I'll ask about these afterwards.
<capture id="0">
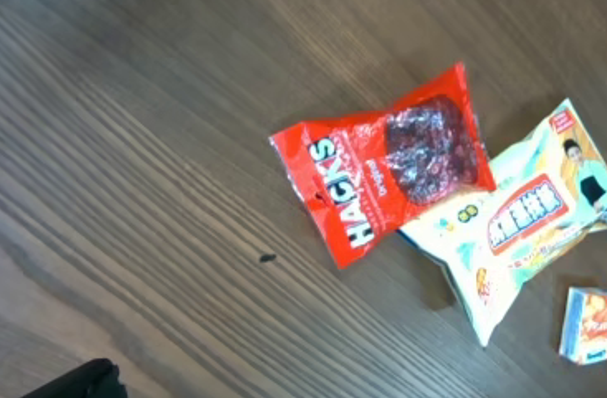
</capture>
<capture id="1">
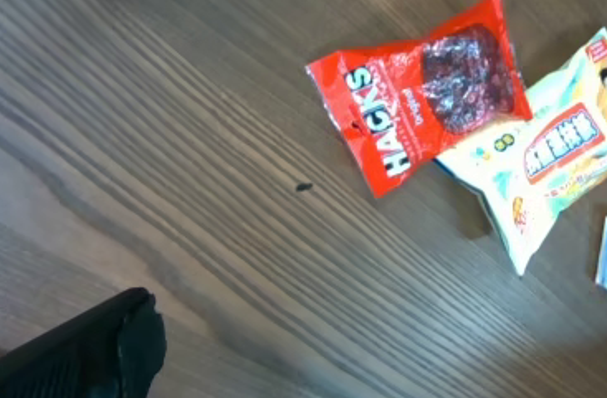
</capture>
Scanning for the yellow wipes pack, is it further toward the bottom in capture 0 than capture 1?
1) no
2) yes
2) yes
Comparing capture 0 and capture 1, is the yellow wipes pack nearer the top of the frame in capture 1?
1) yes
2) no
1) yes
